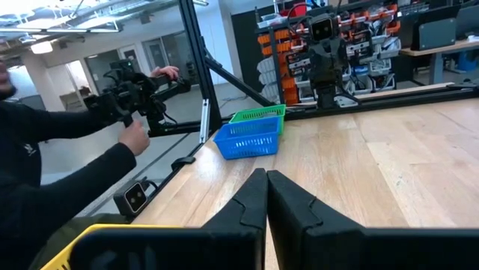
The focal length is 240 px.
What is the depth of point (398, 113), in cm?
61.0
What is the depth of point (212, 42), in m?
4.04
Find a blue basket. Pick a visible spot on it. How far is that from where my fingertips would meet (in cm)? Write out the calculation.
Where the fingertips would meet: pixel (264, 178), depth ≈ 10.9 cm
Blue basket: pixel (245, 139), depth ≈ 52.8 cm
Forward = object depth - fingertip depth = 52.8 - 10.9 = 41.9 cm
Right of the fingertips ≈ 0.0 cm
Down from the fingertips ≈ -1.4 cm
Total distance = sqrt(forward^2 + right^2 + down^2) = sqrt(41.9^2 + 0.0^2 + (-1.4)^2) = 41.9 cm
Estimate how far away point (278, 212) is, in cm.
8.1
